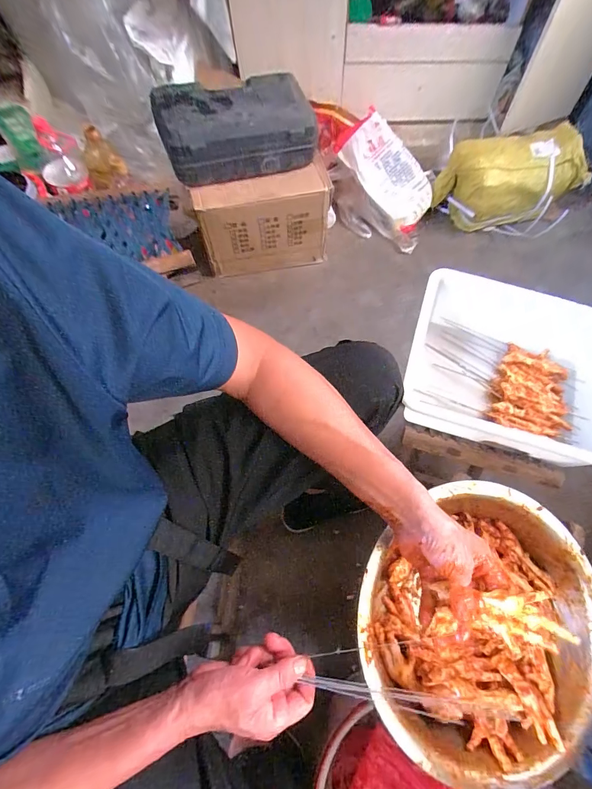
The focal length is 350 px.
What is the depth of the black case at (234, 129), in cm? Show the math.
Opposite edges: (161, 139), (315, 115)
Real size ≈ 35.1 cm
Size in the image = √((315 − 161)² + (139 − 115)²) = 156 px
Depth = focal length × real size / size in the image = 350 × 35.1 / 156 = 78.8 cm
